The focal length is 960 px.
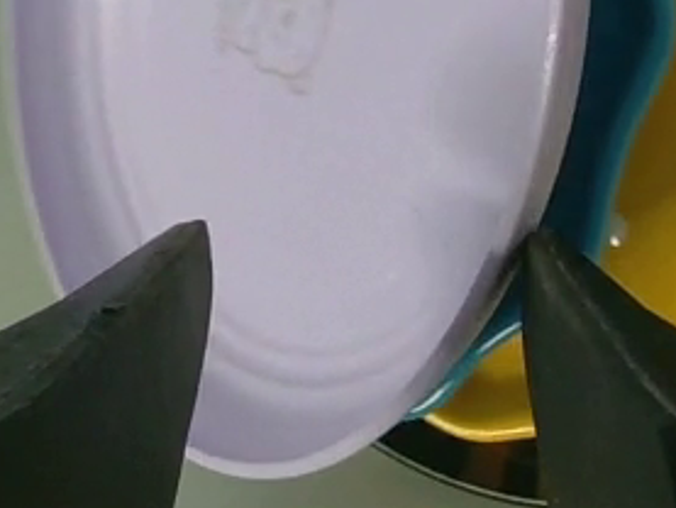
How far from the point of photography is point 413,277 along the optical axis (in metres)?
0.191

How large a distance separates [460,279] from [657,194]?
0.065 metres

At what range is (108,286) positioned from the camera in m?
0.117

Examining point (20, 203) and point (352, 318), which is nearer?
point (352, 318)

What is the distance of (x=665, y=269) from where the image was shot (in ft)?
0.720

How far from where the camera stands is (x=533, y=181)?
14.3 cm

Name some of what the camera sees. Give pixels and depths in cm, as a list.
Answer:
- blue plate [625,10]: 16.2 cm
- lilac plate [294,10]: 20.9 cm

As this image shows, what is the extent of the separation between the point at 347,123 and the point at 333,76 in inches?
0.43

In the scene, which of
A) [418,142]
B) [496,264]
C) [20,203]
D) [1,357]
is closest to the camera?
[1,357]

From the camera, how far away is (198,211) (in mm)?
244

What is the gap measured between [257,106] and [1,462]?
154mm

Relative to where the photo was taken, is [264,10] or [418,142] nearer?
[418,142]

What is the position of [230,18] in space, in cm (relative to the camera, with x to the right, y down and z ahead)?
(-2.6, -5.6, 22.6)

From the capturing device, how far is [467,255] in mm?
178

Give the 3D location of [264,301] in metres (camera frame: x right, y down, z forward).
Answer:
(-0.017, 0.011, 0.228)

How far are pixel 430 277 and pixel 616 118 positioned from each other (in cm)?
4.7

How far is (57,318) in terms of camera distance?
10.7 cm

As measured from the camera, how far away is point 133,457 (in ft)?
0.376
